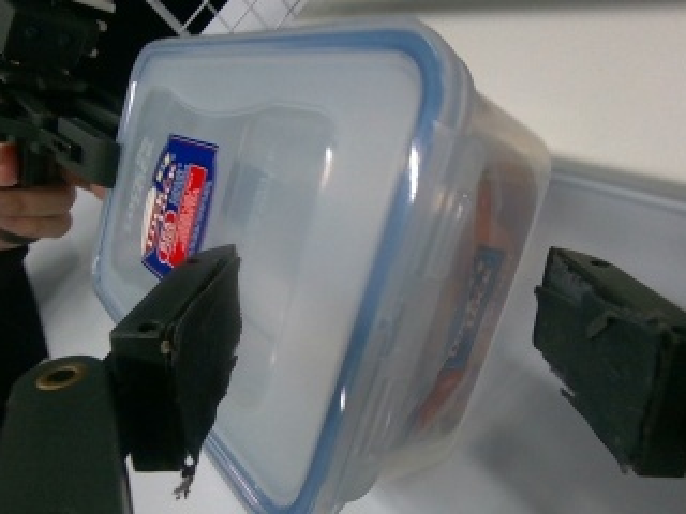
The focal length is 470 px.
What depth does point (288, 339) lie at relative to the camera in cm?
10.3

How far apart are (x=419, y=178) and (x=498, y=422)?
0.331 feet

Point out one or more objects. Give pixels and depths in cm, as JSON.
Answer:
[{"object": "container", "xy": [318, 215], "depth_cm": 10.1}]

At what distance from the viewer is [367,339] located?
86mm

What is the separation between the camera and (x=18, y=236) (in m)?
0.305

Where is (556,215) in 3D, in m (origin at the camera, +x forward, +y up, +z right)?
(0.174, 0.016, 0.080)

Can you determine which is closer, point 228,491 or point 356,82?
point 356,82

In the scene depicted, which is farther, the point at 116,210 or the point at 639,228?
the point at 116,210

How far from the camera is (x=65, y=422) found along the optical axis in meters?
0.056

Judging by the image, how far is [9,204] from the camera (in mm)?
281

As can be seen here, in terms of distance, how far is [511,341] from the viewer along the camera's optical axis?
0.160 metres

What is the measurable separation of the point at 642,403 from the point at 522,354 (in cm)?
9.0

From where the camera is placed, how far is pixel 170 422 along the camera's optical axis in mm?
67

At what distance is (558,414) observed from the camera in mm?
140

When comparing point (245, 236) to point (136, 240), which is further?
point (136, 240)

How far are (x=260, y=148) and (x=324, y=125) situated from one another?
4.0cm

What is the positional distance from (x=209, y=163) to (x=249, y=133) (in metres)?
0.032

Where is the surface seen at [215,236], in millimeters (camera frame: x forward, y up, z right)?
(161, 7, -44)
